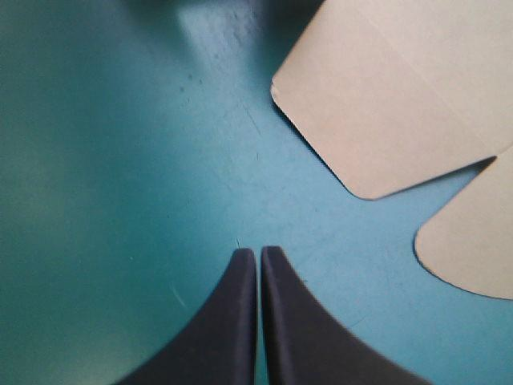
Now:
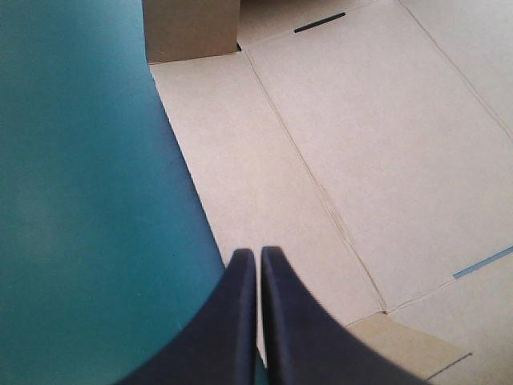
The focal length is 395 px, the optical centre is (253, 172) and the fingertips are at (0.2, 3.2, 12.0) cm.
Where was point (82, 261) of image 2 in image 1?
[79, 220]
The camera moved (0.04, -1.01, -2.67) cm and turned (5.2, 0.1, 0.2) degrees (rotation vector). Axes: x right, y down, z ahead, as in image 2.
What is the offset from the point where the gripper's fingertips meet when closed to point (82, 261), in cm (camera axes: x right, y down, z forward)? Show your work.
Same point in image 1: (79, 220)
Lens distortion: small
With the camera's turn undone = (79, 220) rotated by (-5.2, -0.1, -0.2) degrees = (76, 258)
Shift in x = 76 - 82 = -6 px, too small to triangulate
Depth ≈ 31.5 cm
Right of the camera ≈ -13.5 cm
Down from the camera ≈ 7.0 cm
From the fingertips = (right, down, depth) - fingertips = (-13.5, 7.0, 31.5) - (0.2, 3.2, 12.0) = (-13.7, 3.8, 19.5) cm
Between the fingers? no
